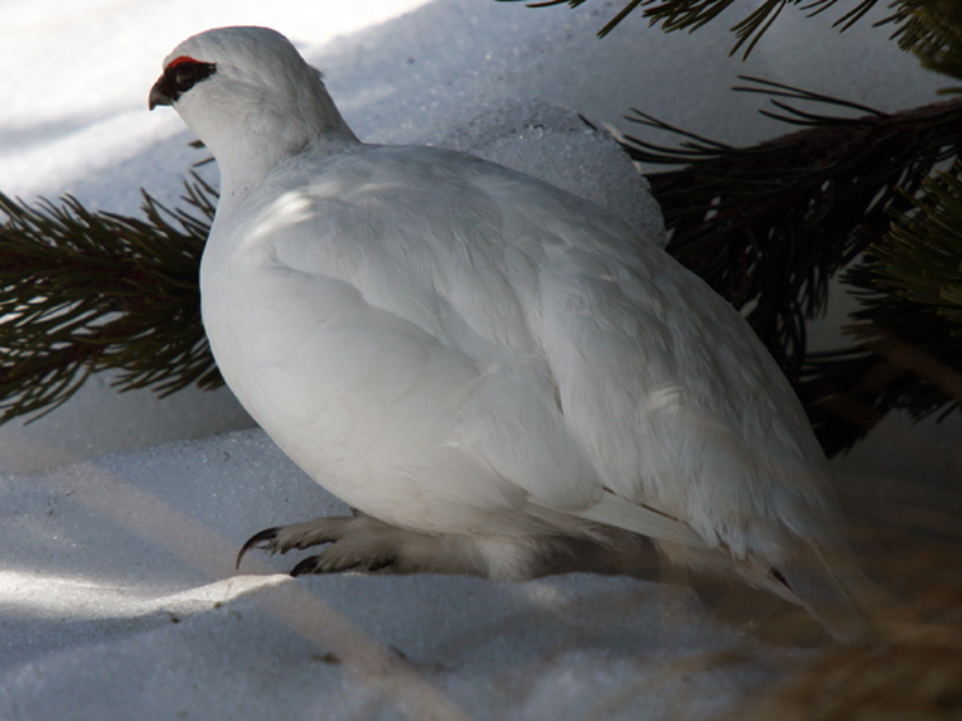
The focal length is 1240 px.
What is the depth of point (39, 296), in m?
0.63
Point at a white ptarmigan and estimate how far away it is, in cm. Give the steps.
Location: (479, 356)
Opposite edges: (150, 105), (844, 590)
Apparent size = √((844 − 150)² + (590 − 105)²) = 847 px
Real size ≈ 32.0 cm
Depth = focal length × real size ÷ apparent size = 1240 × 32.0 ÷ 847 = 46.8 cm
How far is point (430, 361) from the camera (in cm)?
46.0
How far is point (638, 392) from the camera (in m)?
0.45
